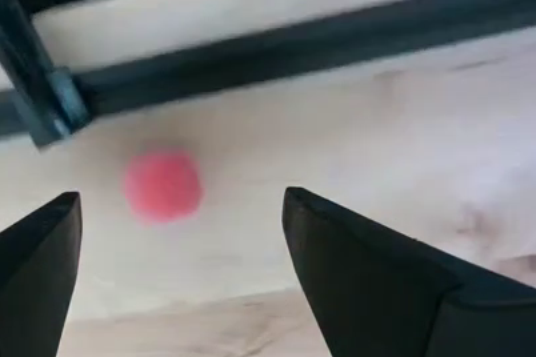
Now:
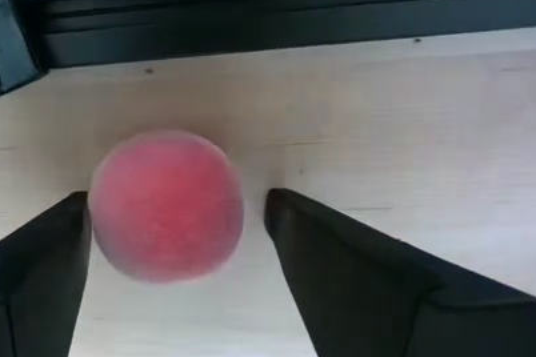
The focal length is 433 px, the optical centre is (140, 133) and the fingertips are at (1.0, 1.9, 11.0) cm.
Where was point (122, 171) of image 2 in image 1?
[134, 168]
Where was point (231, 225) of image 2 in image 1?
[196, 181]
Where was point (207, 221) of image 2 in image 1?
[183, 185]
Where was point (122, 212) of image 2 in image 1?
[135, 187]
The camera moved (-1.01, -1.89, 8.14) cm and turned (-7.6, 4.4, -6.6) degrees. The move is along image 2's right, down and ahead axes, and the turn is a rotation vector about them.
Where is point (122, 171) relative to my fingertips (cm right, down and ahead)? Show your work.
Match in image 1: (134, 168)
Lens distortion: small
Without the rotation = (134, 168) rotated by (7.6, -4.4, 6.6) degrees = (100, 108)
Parallax in y = 108 - 171 = -63 px
Pixels from centre = 108 - 133 = -25 px
Depth = (focal length · move down - pixels from centre · move ahead) / parallax = (433 · (-1.89) - (-25) · 8.14) / (-63) = (-818.37 - (-203.5)) / (-63) = -614.87 / (-63) = 9.8 cm
Right of the camera = (x - centre x) · depth / focal length = (122 - 140) · 9.8 / 433 = -0.4 cm
Down from the camera = (y - centre y) · depth / focal length = (171 - 133) · 9.8 / 433 = 0.9 cm
From the fingertips = (right, down, depth) - fingertips = (-0.4, 0.9, 9.8) - (1.0, 1.9, 11.0) = (-1.4, -1.0, -1.2) cm
Between the fingers? maybe
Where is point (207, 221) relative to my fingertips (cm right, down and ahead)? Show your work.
Match in image 1: (183, 185)
Lens distortion: small
Without the rotation = (183, 185) rotated by (7.6, -4.4, 6.6) degrees = (147, 130)
Parallax in y = 130 - 221 = -91 px
Pixels from centre = 130 - 133 = -3 px
Depth = (focal length · move down - pixels from centre · move ahead) / parallax = (433 · (-1.89) - (-3) · 8.14) / (-91) = (-818.37 - (-24.42)) / (-91) = -793.95 / (-91) = 8.7 cm
Right of the camera = (x - centre x) · depth / focal length = (207 - 140) · 8.7 / 433 = 1.3 cm
Down from the camera = (y - centre y) · depth / focal length = (221 - 133) · 8.7 / 433 = 1.8 cm
From the fingertips = (right, down, depth) - fingertips = (1.3, 1.8, 8.7) - (1.0, 1.9, 11.0) = (0.3, -0.1, -2.3) cm
Between the fingers? yes
